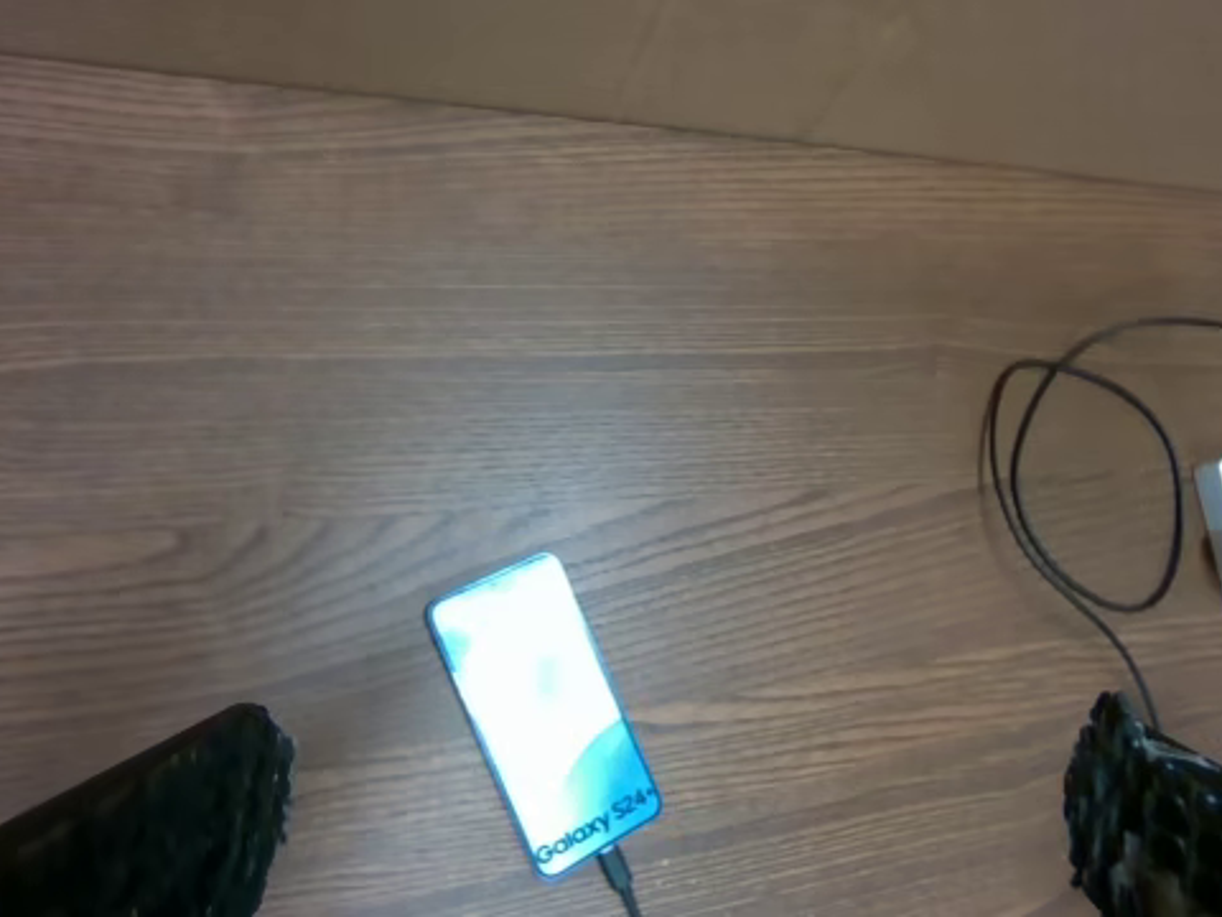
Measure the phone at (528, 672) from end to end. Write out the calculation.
True span: about 15.8 cm
Edge pixels: (487, 576), (603, 848)
Span in pixels = sqrt((603 - 487)^2 + (848 - 576)^2) = 296 px
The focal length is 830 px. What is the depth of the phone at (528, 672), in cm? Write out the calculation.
Distance = focal length * true span / span in pixels = 830 * 15.8 / 296 = 44.3 cm
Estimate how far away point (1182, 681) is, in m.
0.631
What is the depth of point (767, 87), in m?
0.540
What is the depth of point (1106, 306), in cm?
68.9
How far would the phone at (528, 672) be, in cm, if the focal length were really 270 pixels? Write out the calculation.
Distance = focal length * true span / span in pixels = 270 * 15.8 / 296 = 14.4 cm
